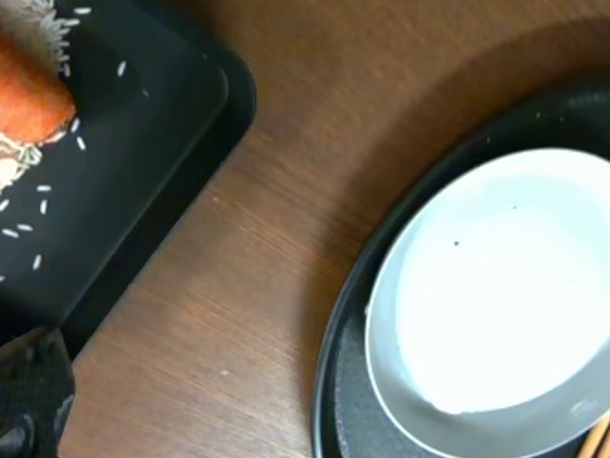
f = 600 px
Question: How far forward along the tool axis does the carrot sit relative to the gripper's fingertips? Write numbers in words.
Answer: Six inches

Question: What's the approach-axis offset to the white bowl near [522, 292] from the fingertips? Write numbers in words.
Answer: Eight inches

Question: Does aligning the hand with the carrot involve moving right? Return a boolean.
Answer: False

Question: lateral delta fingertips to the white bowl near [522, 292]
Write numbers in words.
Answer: Right: four inches

